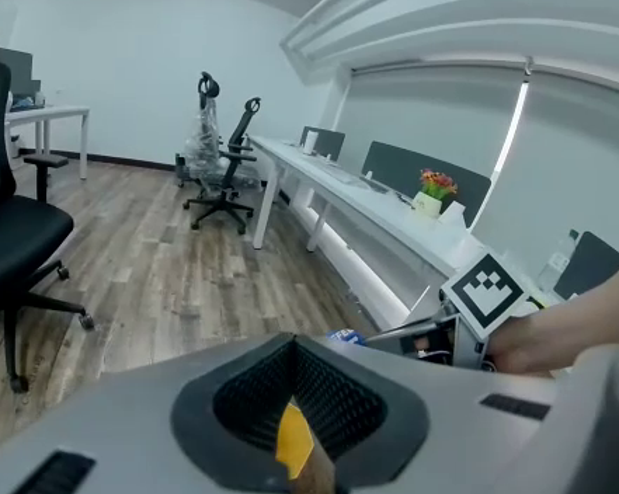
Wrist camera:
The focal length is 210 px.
Tell me how far into the scene the surface at <445, 187> sits, measured from the camera. Use a full sentence.
The surface at <445, 187> lies at roughly 31.7 in from the camera.

Is the surface at <456, 70> more in the foreground than the surface at <301, 236>?
Yes

Estimate how far from the lens the surface at <433, 101> is. Use a full sentence.
The distance between the camera and the surface at <433, 101> comes out to 47.4 in.

